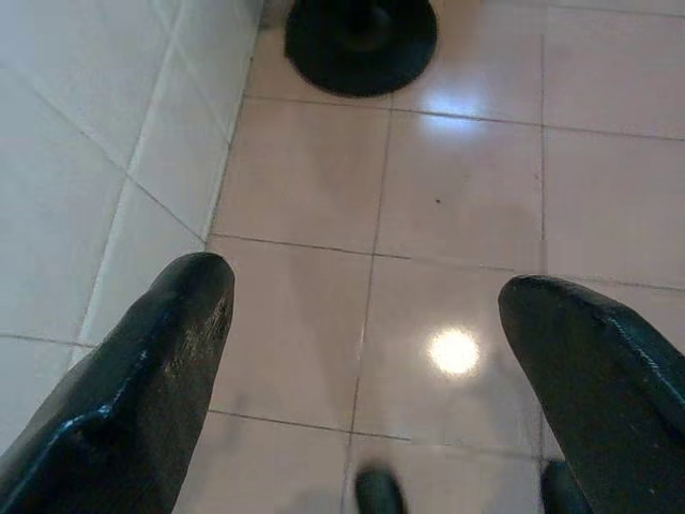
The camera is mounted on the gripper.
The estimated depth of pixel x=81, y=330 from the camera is 42.3 centimeters.
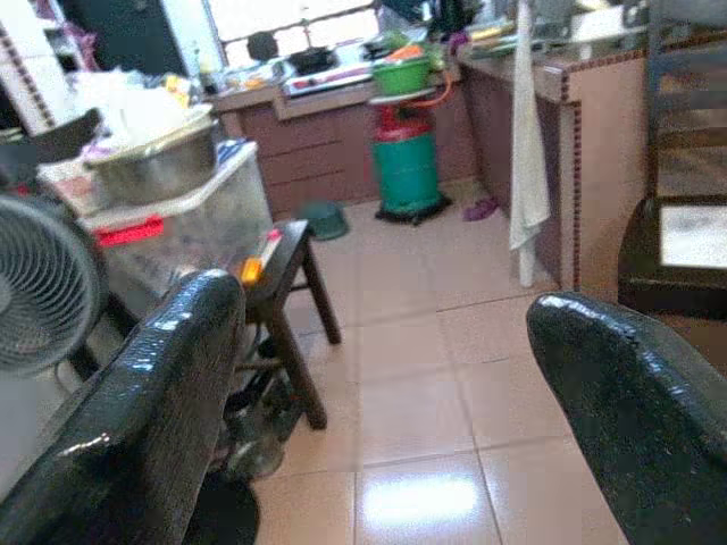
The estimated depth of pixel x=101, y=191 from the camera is 96.4 centimeters.
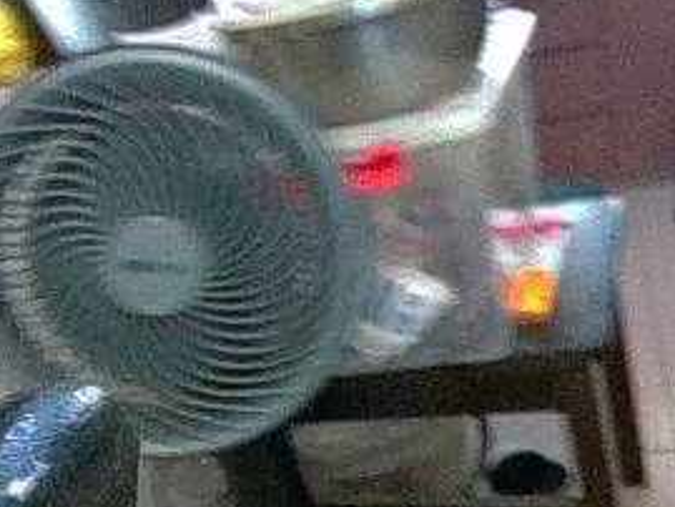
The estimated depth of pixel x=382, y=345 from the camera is 95.3 centimeters.
